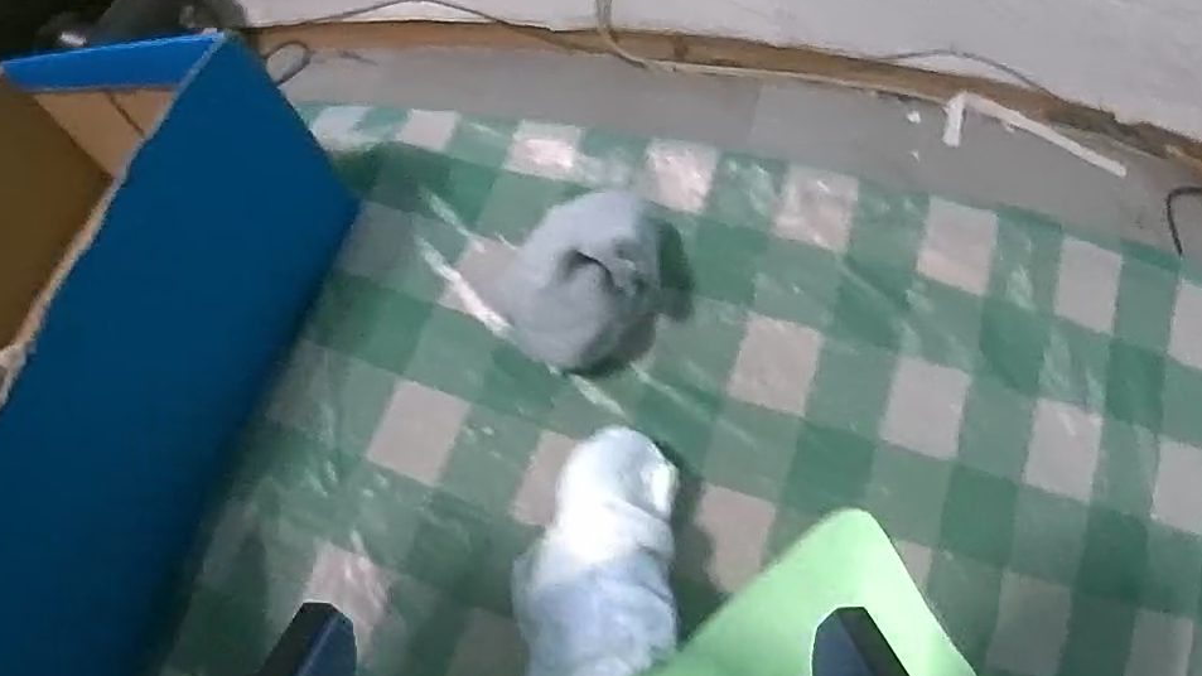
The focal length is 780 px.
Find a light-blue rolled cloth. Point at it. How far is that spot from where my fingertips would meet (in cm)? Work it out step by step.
Where the fingertips would meet: at (589, 637), depth ~ 12.9 cm
Light-blue rolled cloth: at (604, 576), depth ~ 22.2 cm
Forward = object depth - fingertip depth = 22.2 - 12.9 = 9.3 cm
Right of the fingertips ~ 0.5 cm
Down from the fingertips ~ 0.8 cm
Distance = sqrt(forward**2 + right**2 + down**2) = sqrt(9.3**2 + 0.5**2 + 0.8**2) = 9.3 cm
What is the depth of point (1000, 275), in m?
0.276
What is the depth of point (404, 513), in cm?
28.0
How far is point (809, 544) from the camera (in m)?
0.251
